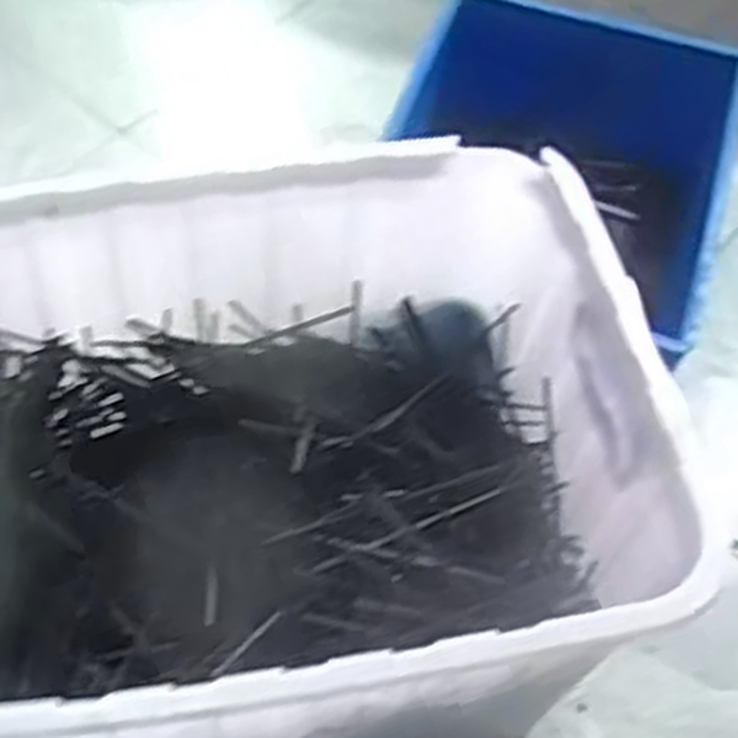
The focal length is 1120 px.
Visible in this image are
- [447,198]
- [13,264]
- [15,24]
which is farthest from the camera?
[15,24]

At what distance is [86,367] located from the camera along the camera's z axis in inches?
47.65

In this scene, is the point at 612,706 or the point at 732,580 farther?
the point at 732,580

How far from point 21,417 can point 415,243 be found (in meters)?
0.466

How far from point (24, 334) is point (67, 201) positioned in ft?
0.535

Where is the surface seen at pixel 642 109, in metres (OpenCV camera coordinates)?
(0.363, -0.345, 1.594)

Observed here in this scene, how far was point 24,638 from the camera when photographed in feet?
3.897

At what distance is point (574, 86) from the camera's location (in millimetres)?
1624

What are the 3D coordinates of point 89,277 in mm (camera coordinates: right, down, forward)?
(-287, -94, 1135)

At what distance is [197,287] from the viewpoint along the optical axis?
1.177 meters

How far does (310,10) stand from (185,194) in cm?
86.0

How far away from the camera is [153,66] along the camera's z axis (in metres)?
1.782

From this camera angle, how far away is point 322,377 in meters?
1.188

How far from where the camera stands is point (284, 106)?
1.740 m

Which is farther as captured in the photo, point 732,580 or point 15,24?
point 15,24

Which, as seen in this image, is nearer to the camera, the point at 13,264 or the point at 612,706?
the point at 13,264

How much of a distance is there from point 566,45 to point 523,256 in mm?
507

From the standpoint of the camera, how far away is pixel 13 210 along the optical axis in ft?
3.460

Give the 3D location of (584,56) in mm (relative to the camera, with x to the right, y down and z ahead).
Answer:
(287, -422, 1606)

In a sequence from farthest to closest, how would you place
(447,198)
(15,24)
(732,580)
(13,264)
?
(15,24) > (732,580) > (447,198) > (13,264)

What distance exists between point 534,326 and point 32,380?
1.794 ft

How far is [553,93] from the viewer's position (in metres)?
1.641

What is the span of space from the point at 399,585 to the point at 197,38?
1130 millimetres
